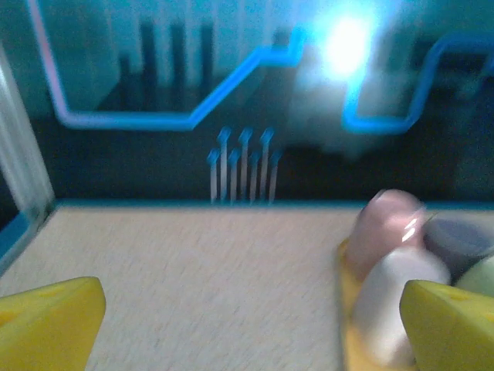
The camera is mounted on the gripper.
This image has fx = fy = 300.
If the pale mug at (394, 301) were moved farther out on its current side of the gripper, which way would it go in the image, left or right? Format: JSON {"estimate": "right"}
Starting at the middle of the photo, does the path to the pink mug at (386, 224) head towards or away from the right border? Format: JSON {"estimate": "towards"}
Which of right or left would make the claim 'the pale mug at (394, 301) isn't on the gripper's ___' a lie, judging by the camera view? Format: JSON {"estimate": "right"}
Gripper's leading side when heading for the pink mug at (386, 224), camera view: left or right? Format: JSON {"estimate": "right"}
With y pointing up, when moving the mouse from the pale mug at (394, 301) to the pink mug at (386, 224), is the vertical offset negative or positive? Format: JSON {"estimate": "positive"}
